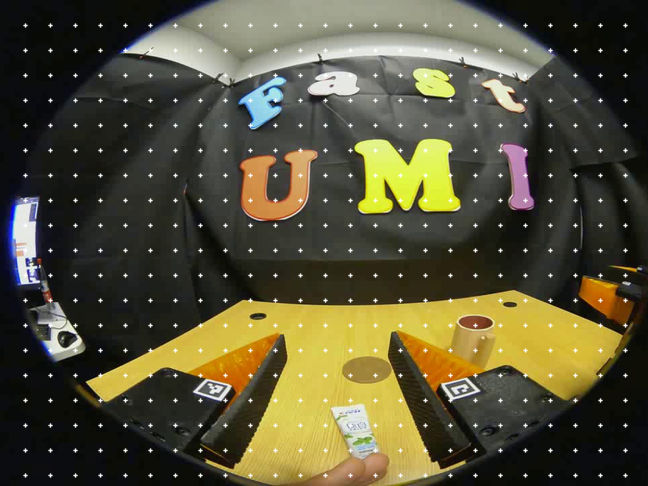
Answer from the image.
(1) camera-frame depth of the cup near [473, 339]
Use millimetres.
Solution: around 262 millimetres
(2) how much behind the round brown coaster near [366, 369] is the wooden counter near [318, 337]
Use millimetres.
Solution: around 144 millimetres
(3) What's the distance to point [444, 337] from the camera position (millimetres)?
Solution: around 409 millimetres
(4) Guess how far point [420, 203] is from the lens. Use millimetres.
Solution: around 661 millimetres
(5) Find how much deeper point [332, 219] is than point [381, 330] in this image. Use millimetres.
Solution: around 227 millimetres
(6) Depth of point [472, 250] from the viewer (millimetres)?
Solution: around 640 millimetres
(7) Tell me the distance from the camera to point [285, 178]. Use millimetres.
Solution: around 738 millimetres
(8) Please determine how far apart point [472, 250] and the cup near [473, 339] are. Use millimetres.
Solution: around 497 millimetres
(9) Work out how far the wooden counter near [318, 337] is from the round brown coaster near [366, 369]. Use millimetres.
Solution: around 171 millimetres
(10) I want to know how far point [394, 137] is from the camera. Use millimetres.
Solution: around 676 millimetres
